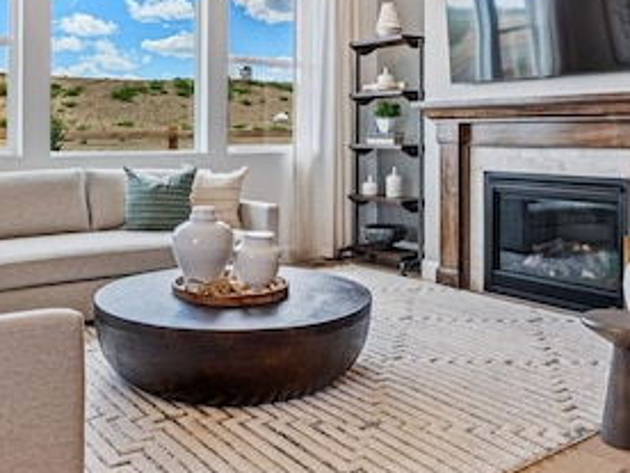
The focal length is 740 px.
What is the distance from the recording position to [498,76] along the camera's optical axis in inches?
181

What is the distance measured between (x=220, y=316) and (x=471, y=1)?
118 inches

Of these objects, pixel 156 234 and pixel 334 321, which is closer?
pixel 334 321

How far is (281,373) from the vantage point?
269cm

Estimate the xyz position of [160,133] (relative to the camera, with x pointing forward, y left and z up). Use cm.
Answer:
(520, 111, 75)

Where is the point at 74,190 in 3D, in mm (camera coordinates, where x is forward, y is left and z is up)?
(4392, 1458, 284)

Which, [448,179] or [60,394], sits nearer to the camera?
[60,394]

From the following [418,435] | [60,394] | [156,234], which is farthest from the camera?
[156,234]

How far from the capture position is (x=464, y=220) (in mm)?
4872

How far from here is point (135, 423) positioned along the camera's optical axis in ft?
8.60

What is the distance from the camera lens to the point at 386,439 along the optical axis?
8.31ft

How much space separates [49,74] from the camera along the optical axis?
4519 mm

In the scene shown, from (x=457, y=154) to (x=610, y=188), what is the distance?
41.0 inches

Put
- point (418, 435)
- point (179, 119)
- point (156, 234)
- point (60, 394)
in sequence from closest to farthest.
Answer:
point (60, 394) < point (418, 435) < point (156, 234) < point (179, 119)

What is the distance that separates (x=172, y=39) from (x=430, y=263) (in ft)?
7.98

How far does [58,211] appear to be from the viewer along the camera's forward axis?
4297mm

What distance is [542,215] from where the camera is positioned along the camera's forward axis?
4.55 m

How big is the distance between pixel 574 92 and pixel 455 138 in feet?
2.75

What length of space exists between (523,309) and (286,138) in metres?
2.44

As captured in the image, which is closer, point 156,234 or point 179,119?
point 156,234

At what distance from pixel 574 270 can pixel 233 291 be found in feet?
7.79

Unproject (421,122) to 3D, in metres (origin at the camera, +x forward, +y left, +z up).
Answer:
(5.32, -0.77, 0.84)

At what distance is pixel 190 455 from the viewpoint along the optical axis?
2389mm
